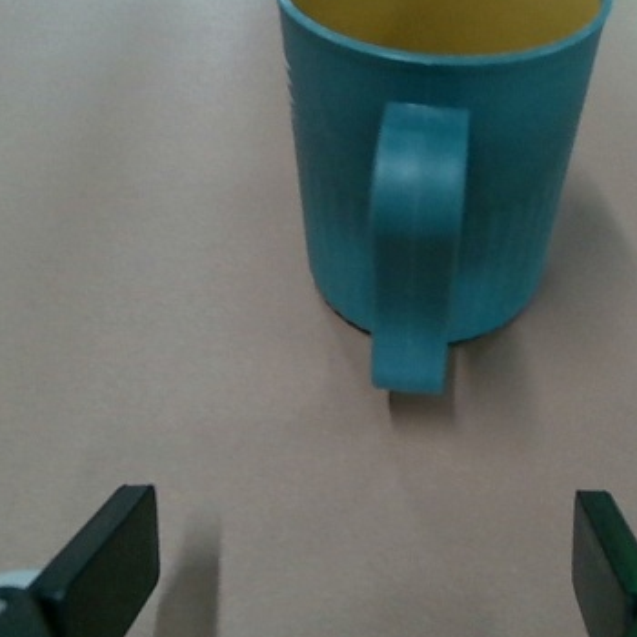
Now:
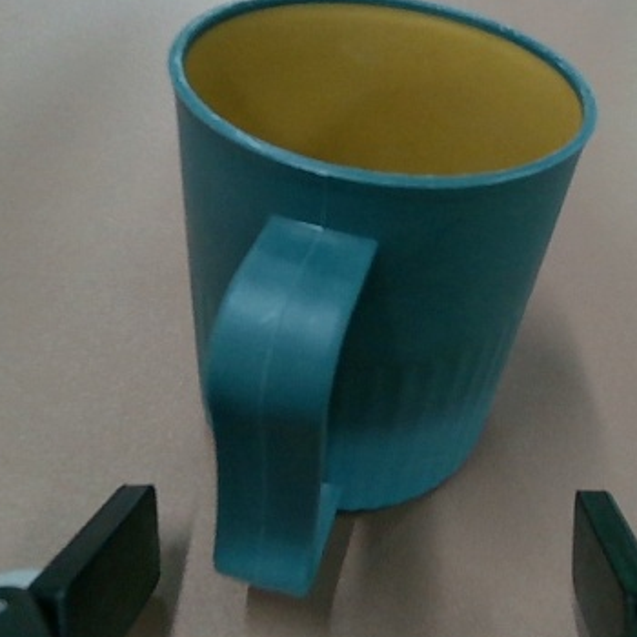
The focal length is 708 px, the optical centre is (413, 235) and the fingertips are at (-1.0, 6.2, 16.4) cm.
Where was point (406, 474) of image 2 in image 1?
[493, 305]
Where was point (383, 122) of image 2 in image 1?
[425, 30]
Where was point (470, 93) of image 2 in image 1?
out of view
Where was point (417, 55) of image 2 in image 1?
out of view
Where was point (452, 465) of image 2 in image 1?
[523, 299]
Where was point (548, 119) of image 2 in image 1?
[571, 1]
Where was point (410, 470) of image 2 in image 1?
[496, 301]
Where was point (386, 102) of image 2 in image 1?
[427, 12]
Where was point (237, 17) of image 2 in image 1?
out of view
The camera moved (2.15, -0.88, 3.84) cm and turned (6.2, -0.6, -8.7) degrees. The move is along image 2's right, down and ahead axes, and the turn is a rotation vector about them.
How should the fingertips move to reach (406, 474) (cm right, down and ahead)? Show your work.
Same point in image 1: (493, 305)
Lens distortion: small
Corrected for the turn = (493, 305) rotated by (-6.2, 0.6, 8.7) degrees = (484, 396)
Disparity in x = 484 - 406 = 78 px
Pixels from centre = 484 - 413 = 71 px
Depth = (focal length · move right - pixels from centre · move ahead) / disparity = (708 · 2.15 - 71 · 3.84) / 78 = (1522.2 - 272.64) / 78 = 1249.56 / 78 = 16.0 cm
Right of the camera = (x - centre x) · depth / focal length = (406 - 413) · 16.0 / 708 = -0.2 cm
Down from the camera = (y - centre y) · depth / focal length = (474 - 235) · 16.0 / 708 = 5.4 cm
From the fingertips = (right, down, depth) - fingertips = (-0.2, 5.4, 16.0) - (-1.0, 6.2, 16.4) = (0.8, -0.8, -0.4) cm
Would closing now pinch that exact spot? yes
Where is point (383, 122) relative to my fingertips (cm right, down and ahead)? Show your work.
Same point in image 1: (425, 30)
Lens distortion: small
Corrected for the turn = (425, 30) rotated by (-6.2, 0.6, 8.7) degrees = (456, 115)
Disparity in x = 456 - 383 = 73 px
Pixels from centre = 456 - 413 = 43 px
Depth = (focal length · move right - pixels from centre · move ahead) / disparity = (708 · 2.15 - 43 · 3.84) / 73 = (1522.2 - 165.12) / 73 = 1357.08 / 73 = 18.6 cm
Right of the camera = (x - centre x) · depth / focal length = (383 - 413) · 18.6 / 708 = -0.8 cm
Down from the camera = (y - centre y) · depth / focal length = (122 - 235) · 18.6 / 708 = -3.0 cm
From the fingertips = (right, down, depth) - fingertips = (-0.8, -3.0, 18.6) - (-1.0, 6.2, 16.4) = (0.2, -9.2, 2.2) cm
Would closing now pinch that exact spot? no
